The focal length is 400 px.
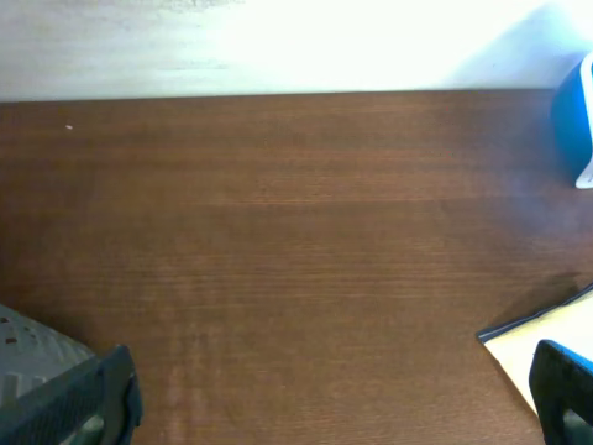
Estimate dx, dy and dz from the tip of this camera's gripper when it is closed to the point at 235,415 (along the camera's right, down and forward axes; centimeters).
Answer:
(-6.1, 13.5, 26.0)

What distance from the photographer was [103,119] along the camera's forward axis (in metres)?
0.499

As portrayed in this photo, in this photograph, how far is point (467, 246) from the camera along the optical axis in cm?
40.0

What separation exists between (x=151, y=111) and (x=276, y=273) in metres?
0.256

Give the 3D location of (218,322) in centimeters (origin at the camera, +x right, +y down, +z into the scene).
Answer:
(-7.3, 9.5, 39.0)

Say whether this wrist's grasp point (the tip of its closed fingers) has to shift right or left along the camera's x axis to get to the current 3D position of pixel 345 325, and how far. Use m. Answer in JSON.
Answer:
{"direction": "right", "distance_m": 0.038}

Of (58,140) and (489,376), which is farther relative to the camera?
(58,140)

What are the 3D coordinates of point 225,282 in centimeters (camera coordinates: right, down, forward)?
(-6.9, 5.9, 40.5)

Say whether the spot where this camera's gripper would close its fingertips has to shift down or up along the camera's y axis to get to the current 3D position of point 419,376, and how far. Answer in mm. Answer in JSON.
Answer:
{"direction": "down", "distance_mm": 106}

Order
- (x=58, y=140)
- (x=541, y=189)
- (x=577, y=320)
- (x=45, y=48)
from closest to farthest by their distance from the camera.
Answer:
(x=577, y=320)
(x=541, y=189)
(x=45, y=48)
(x=58, y=140)

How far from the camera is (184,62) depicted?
0.457m

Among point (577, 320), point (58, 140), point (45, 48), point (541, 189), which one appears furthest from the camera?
point (58, 140)

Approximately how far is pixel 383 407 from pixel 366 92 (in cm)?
35.4

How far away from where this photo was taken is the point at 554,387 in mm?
78

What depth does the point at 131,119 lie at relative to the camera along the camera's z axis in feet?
1.627

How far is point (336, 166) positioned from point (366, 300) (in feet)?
0.508

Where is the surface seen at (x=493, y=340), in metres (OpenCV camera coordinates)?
(0.183, 0.110, 0.355)

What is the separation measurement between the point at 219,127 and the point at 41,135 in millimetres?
207

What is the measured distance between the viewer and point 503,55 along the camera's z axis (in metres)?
0.430

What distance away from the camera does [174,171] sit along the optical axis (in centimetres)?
46.2

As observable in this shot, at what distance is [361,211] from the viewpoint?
0.425 meters

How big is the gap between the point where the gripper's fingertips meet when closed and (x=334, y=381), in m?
0.287

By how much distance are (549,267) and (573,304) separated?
0.050 meters

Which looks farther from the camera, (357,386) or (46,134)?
(46,134)

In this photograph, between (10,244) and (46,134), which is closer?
(10,244)

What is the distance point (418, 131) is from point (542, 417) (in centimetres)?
41.5

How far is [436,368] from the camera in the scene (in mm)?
355
